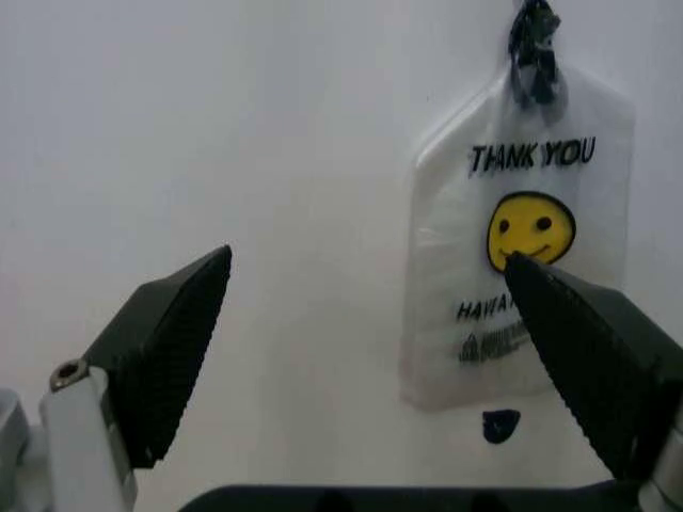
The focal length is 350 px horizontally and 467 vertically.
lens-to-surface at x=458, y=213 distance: 0.44 m
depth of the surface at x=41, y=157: 0.37 m
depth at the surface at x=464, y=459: 0.54 m
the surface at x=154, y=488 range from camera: 0.47 m
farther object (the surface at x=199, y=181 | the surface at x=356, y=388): the surface at x=356, y=388
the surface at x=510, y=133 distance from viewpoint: 0.43 m
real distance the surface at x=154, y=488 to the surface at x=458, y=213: 0.49 m
